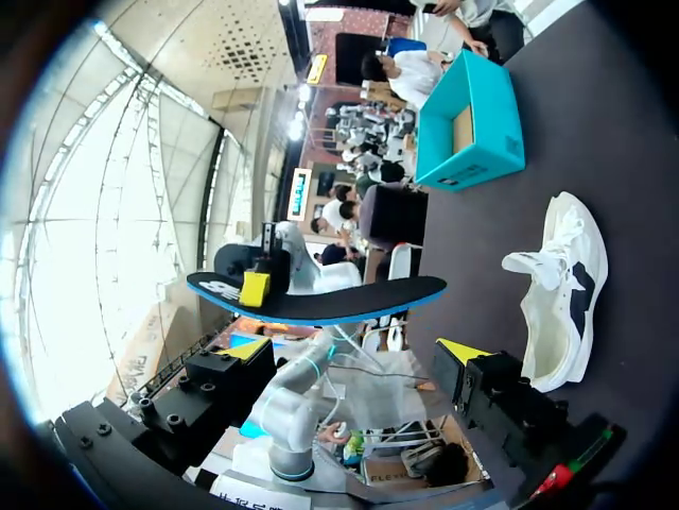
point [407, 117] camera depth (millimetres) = 3476
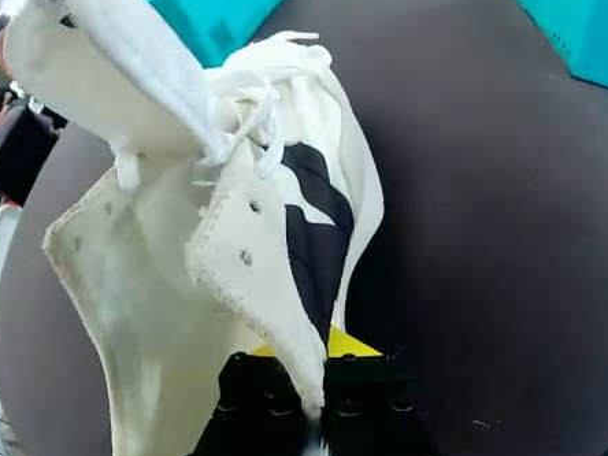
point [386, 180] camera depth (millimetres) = 185
